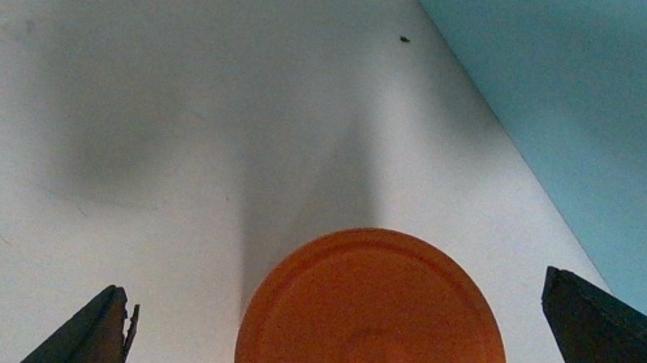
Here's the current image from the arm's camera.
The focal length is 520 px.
end effector lateral offset to the orange cylinder at x=370, y=353:
Right: 0.8 centimetres
